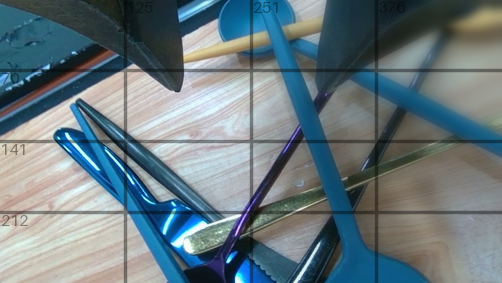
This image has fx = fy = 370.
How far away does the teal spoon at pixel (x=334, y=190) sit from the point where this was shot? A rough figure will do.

6in

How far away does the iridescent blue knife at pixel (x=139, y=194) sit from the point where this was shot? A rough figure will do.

7in

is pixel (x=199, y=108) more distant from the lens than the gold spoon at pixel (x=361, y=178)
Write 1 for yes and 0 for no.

1

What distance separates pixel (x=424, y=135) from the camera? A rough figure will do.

6in

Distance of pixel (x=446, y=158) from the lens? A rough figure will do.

6in

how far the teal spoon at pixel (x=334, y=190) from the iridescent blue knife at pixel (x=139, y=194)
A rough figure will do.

4in

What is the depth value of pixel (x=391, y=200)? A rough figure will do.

6in

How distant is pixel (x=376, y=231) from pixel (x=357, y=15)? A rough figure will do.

3in

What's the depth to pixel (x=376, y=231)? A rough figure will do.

6in

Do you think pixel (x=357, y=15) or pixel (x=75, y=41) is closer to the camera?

Pixel (x=357, y=15)

